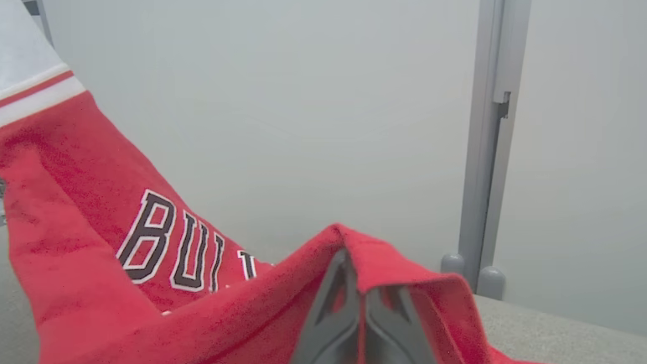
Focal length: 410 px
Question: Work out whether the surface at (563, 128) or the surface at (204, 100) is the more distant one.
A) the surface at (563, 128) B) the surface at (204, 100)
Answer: B)

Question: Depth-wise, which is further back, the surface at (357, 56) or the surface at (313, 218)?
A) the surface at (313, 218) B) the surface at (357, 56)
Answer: A)

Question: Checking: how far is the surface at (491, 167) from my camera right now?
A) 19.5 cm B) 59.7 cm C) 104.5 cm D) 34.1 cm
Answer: B)

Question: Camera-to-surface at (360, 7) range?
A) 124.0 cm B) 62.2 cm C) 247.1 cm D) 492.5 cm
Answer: B)

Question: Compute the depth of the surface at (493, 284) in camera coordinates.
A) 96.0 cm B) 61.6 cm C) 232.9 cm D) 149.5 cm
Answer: B)

